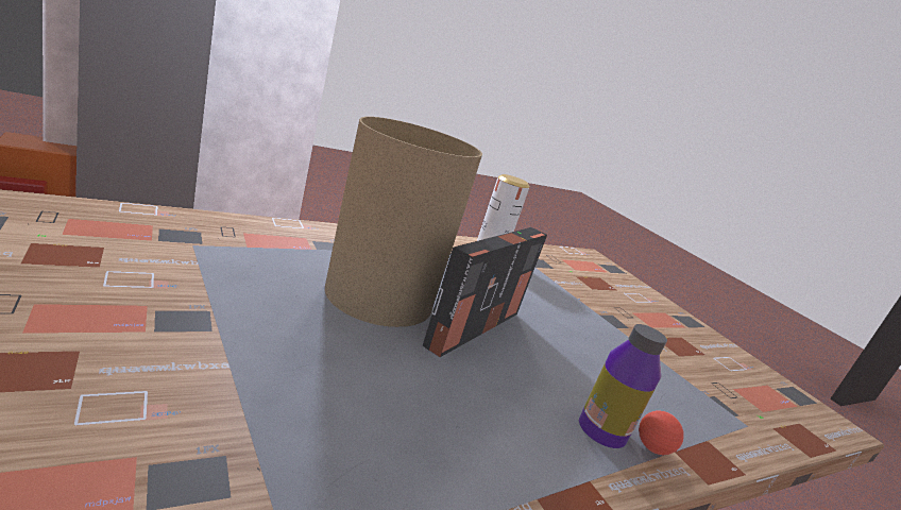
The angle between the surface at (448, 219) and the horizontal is 89°.
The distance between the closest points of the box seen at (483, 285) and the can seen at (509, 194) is 0.16 metres.
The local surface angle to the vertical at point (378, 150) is 0°.
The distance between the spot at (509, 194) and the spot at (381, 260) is 0.33 metres.
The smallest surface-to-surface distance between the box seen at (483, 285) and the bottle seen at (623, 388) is 0.14 metres.
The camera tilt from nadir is 69°.
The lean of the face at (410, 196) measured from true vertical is 0°.
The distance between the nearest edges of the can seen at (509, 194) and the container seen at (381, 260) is 0.20 metres.
